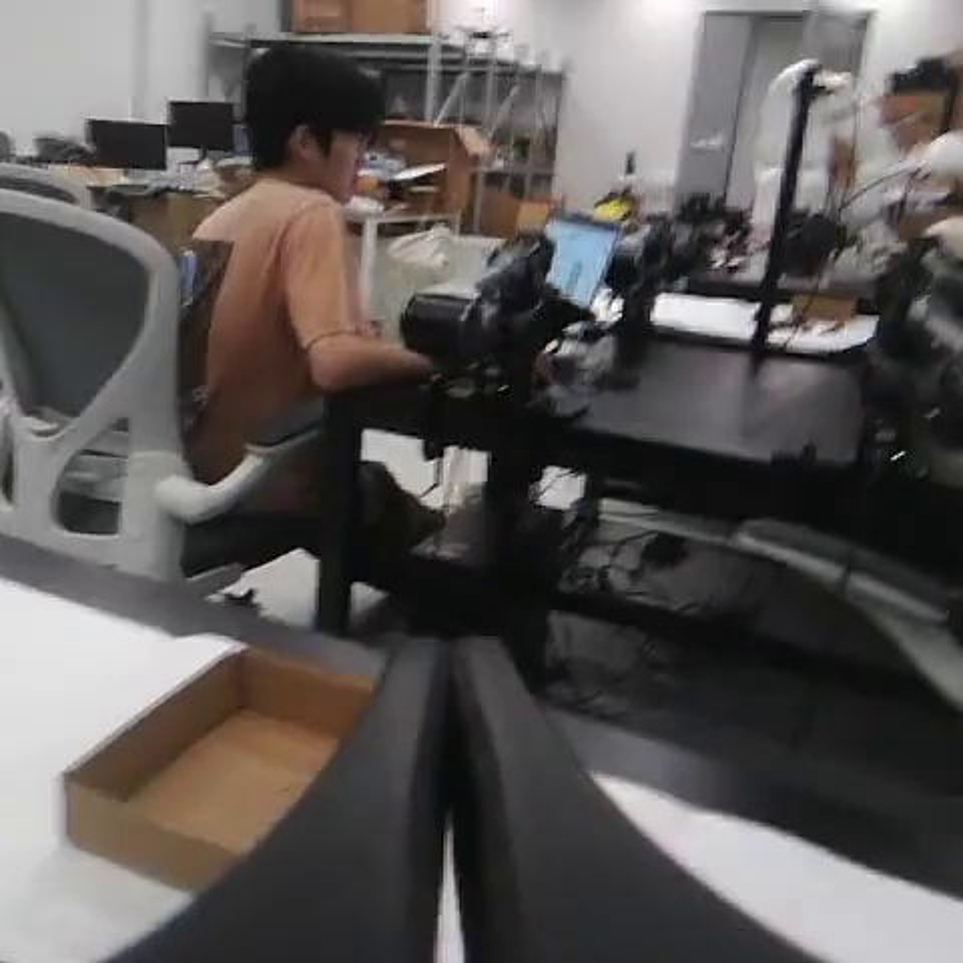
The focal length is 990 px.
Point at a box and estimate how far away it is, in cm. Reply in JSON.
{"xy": [183, 791], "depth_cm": 55.9}
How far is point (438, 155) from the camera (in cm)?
589.4
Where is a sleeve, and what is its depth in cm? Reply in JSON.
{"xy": [317, 269], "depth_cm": 156.5}
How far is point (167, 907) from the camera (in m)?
0.48
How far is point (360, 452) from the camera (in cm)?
161.3
